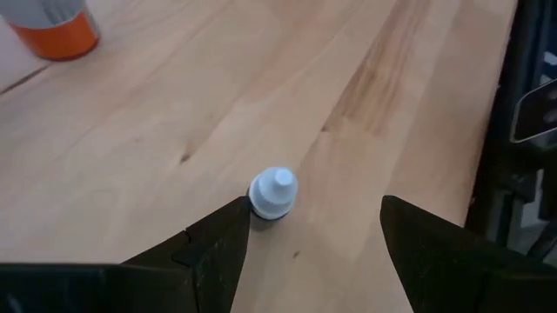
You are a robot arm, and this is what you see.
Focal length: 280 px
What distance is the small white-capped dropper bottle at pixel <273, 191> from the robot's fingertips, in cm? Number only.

1.5

